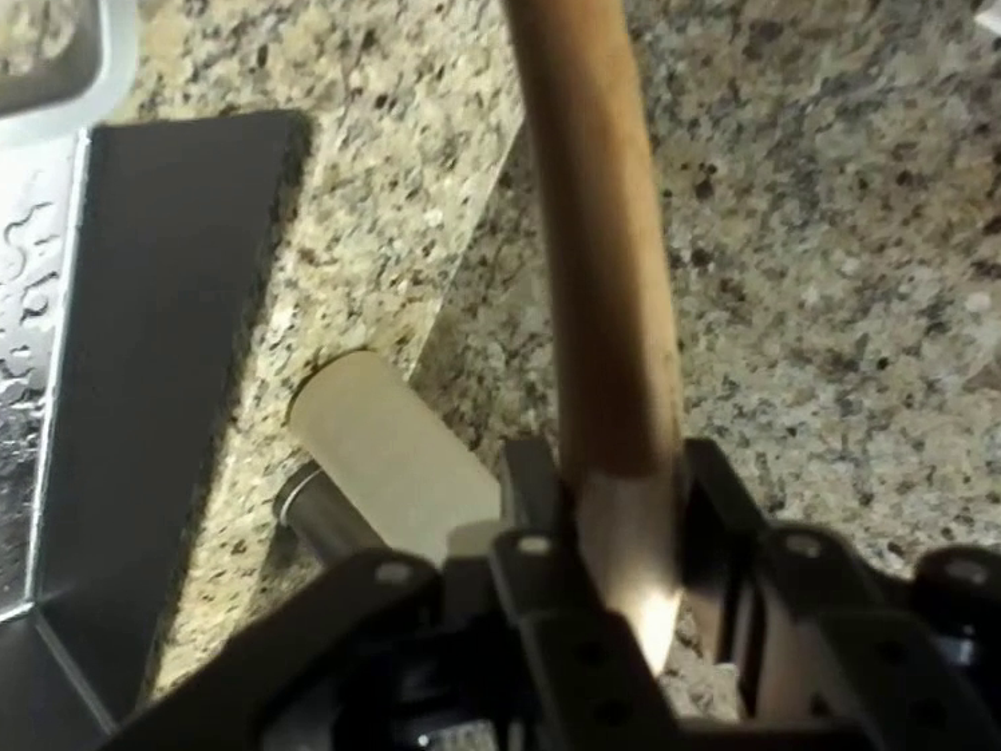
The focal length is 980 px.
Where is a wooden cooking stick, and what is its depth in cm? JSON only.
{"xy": [616, 339], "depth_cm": 15.3}
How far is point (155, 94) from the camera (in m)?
0.32
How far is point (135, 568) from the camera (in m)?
0.61
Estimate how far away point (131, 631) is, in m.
0.65
